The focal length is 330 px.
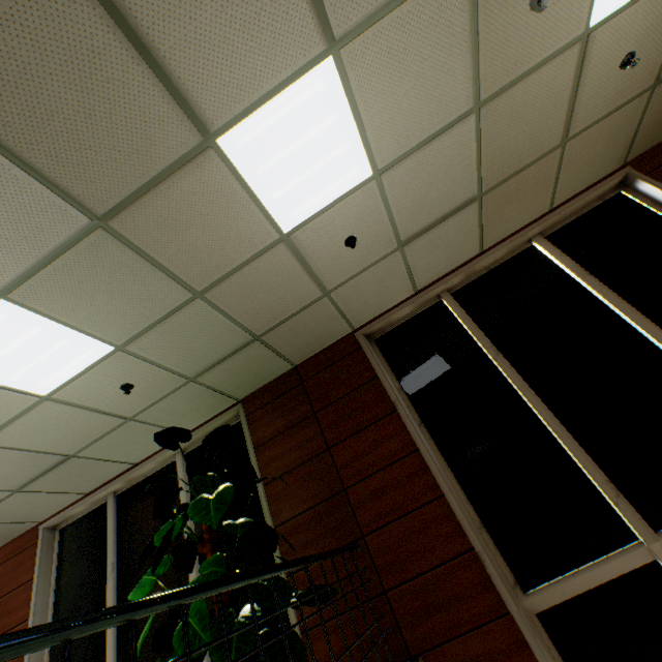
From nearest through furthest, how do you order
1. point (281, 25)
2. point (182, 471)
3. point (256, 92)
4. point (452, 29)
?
point (281, 25) < point (256, 92) < point (452, 29) < point (182, 471)

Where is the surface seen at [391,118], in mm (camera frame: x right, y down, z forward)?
(481, -1691, 2633)

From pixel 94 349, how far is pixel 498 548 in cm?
436

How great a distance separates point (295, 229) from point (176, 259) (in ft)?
3.53

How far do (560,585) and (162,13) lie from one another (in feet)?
16.5

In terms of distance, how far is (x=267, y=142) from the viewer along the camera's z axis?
2418 millimetres

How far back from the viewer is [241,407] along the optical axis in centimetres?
487

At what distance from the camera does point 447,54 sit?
2.43 metres

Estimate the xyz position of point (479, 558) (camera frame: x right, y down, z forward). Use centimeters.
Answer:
(138, 212, 308)

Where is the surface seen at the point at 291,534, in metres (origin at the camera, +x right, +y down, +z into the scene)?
(-0.46, 2.35, 3.83)

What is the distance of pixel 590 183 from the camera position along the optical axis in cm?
423

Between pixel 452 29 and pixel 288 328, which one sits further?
pixel 288 328

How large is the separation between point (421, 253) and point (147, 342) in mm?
3227

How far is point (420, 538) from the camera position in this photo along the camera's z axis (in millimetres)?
3328

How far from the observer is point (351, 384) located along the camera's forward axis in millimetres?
4367

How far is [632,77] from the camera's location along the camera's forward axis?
323 centimetres

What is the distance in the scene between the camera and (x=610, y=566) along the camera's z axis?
2844 mm

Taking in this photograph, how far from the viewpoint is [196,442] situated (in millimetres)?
5137

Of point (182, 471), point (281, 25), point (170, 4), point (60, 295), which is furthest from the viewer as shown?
point (182, 471)

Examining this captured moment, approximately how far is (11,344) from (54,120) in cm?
201

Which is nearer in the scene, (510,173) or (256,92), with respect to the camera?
(256,92)

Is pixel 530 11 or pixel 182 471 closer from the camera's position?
pixel 530 11

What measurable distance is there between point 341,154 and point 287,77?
2.27 feet
